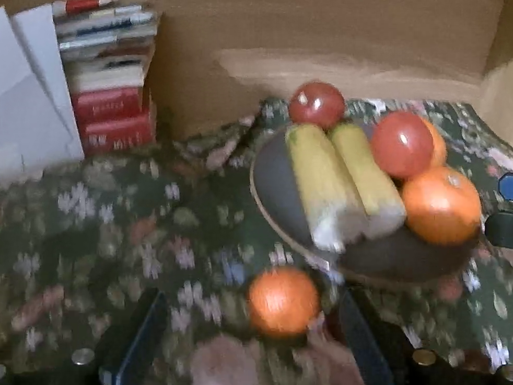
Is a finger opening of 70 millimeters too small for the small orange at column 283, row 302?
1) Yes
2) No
2

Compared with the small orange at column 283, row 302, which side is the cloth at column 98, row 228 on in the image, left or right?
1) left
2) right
1

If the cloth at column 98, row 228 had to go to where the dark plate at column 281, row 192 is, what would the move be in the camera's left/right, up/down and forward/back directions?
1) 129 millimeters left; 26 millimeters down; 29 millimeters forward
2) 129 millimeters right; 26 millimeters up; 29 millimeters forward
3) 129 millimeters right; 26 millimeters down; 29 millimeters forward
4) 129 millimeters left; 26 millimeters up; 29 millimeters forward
2

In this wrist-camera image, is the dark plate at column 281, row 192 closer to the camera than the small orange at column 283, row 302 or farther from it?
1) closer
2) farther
2

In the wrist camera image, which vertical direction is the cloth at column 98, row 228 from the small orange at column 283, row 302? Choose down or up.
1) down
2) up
2

